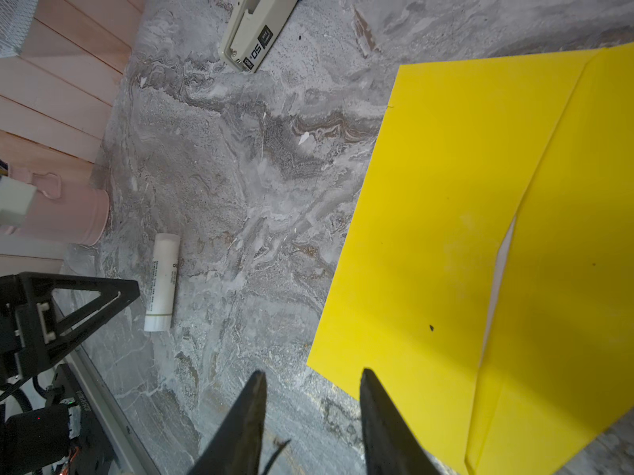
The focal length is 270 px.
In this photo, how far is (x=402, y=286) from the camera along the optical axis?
0.561ft

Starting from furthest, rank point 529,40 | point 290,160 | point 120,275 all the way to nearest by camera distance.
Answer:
point 120,275 > point 290,160 > point 529,40

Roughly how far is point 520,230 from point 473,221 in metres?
0.022

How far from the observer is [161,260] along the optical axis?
283 mm

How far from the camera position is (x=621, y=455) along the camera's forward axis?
0.389 feet

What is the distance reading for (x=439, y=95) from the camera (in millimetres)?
181

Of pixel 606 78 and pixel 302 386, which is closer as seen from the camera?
pixel 606 78

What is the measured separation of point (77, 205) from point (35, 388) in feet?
0.857

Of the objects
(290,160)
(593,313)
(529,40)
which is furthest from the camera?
(290,160)

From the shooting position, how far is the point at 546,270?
137mm

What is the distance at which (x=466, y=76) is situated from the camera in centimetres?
17.4

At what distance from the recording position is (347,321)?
186 mm

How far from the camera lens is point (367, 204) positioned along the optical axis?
0.637 feet

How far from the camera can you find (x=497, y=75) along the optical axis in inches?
6.45

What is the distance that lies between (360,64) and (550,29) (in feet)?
0.394

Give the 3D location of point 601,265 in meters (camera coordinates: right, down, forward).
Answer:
(0.132, 0.012, 0.127)

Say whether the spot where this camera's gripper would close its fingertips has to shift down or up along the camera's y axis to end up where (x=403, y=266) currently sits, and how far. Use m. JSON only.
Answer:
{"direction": "up", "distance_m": 0.031}

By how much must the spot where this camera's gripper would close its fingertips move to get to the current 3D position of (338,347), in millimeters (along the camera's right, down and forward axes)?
(18, 23, 91)

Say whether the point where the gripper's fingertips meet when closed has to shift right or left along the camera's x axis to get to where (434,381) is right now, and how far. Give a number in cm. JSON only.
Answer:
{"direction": "right", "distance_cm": 6.9}

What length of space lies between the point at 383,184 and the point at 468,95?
7.3 centimetres

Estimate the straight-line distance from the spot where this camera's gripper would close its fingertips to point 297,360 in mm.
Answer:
117

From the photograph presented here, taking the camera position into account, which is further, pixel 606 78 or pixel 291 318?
pixel 291 318

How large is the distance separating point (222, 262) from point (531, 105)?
262mm

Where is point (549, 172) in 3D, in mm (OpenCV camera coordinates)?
(123, -32, 143)

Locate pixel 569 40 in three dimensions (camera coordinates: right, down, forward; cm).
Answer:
(14.1, -10.3, 15.1)

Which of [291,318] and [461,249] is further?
[291,318]

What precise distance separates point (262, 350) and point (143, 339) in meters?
0.186
